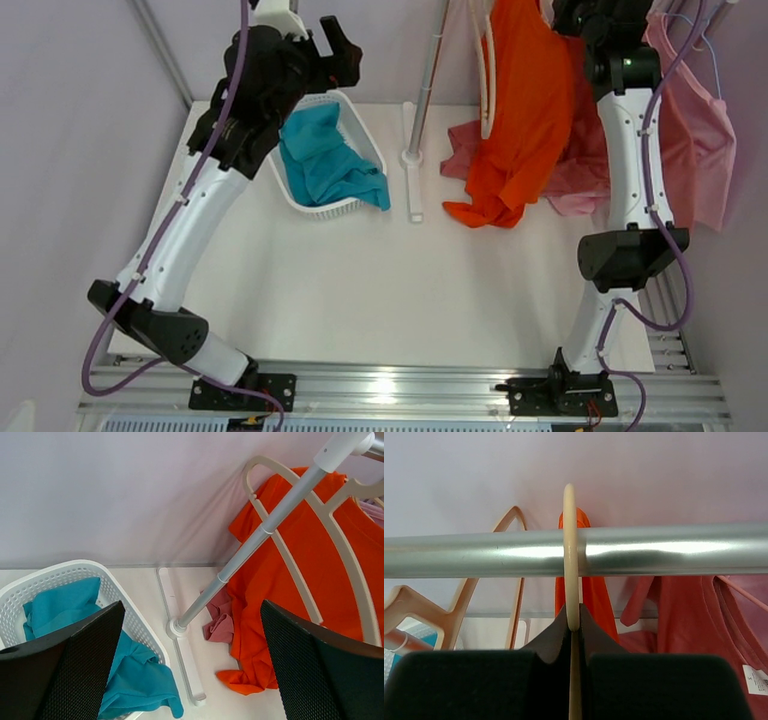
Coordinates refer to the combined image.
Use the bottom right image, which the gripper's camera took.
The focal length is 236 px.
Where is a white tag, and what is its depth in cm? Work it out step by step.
Pixel: (756, 679)
Opposite edges: (755, 670), (755, 694)
Size in pixels = 694 - 670 = 24 px
Real size ≈ 2.2 cm
Depth = focal length · real size / size in pixels = 236 · 2.2 / 24 = 21.6 cm
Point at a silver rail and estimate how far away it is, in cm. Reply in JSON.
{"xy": [672, 549], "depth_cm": 10.6}
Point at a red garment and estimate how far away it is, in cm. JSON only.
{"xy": [684, 618], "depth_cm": 33.6}
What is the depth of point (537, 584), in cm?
55.4
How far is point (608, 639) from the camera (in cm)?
8.8
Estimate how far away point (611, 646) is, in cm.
8.2
